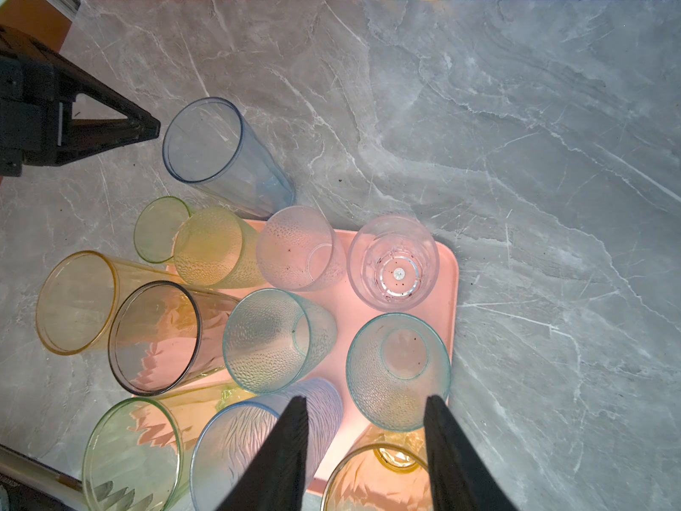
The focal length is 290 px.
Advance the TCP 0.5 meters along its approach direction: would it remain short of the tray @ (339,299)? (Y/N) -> N
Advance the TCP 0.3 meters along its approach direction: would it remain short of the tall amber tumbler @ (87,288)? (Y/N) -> N
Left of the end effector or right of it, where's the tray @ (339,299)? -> left
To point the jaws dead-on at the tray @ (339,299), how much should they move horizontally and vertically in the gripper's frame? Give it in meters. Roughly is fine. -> 0.04 meters to the left; 0.12 meters down
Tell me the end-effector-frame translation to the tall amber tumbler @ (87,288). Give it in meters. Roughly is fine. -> 0.26 meters to the left; 0.06 meters down; 0.15 meters forward
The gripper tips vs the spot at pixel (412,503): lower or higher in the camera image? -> higher
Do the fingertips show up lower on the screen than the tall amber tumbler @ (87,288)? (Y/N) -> Y
